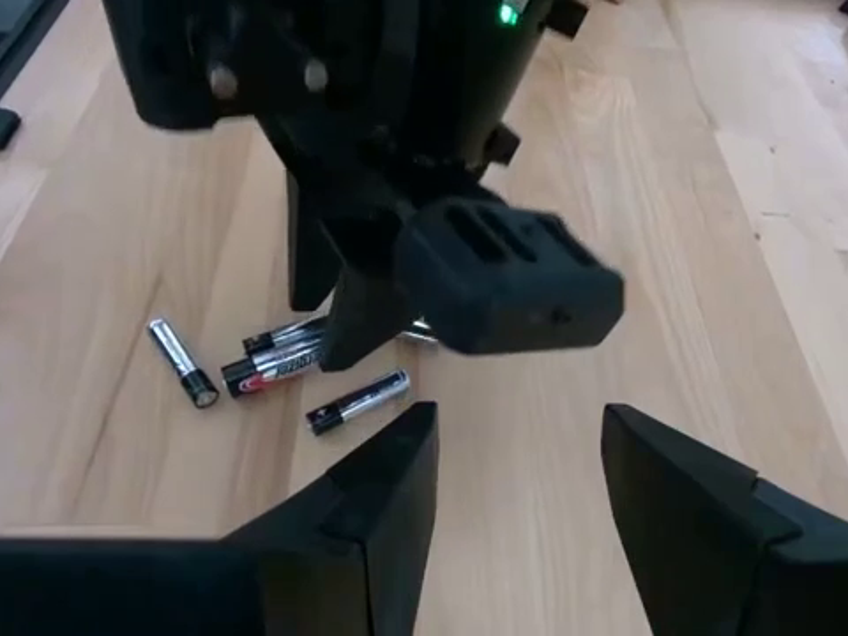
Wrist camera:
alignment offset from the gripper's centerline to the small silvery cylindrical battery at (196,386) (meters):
0.118 to the left, 0.047 down
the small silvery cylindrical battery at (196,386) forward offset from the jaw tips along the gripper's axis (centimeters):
10.3
